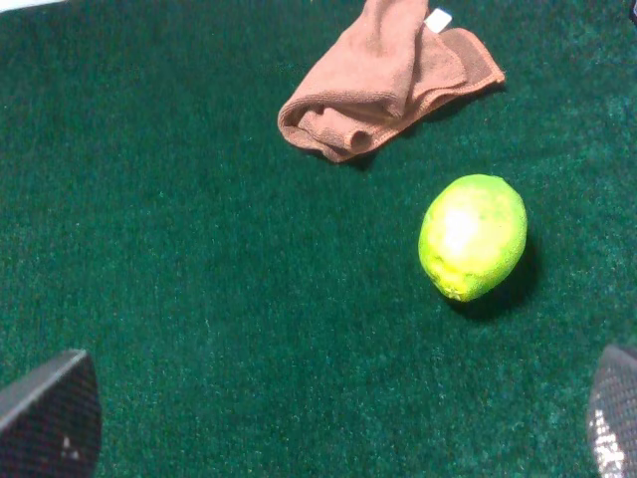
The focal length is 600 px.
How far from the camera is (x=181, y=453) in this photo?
0.359 m

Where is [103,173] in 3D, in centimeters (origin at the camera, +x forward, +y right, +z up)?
(47.9, -16.9, 4.9)

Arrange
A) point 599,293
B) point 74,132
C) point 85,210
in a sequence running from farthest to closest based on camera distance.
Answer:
point 74,132 → point 85,210 → point 599,293

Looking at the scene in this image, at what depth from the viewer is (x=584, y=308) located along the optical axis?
0.393 metres

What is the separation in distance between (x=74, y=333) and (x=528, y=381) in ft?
0.959

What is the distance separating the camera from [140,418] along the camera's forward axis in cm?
37.2

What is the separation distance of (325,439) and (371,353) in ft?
0.198

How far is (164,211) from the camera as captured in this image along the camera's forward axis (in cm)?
45.5

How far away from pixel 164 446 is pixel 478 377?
19.3cm

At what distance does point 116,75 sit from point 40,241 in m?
0.175

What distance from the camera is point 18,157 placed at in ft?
1.621

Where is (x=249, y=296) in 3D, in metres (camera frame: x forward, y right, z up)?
(0.412, -0.047, -0.041)

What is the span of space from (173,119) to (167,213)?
9.7cm

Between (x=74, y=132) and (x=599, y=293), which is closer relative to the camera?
(x=599, y=293)

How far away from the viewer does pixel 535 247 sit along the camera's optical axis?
41.9 cm

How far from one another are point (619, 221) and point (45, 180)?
429mm

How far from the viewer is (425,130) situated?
0.484 meters

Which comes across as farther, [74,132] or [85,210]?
[74,132]

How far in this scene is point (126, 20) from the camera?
58.1 cm

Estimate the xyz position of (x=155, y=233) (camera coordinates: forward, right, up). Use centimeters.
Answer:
(44.5, -11.9, 0.2)

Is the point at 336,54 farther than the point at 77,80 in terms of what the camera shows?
No

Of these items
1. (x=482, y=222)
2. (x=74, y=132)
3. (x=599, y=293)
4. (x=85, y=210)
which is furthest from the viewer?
(x=74, y=132)

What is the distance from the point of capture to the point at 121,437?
36.7cm
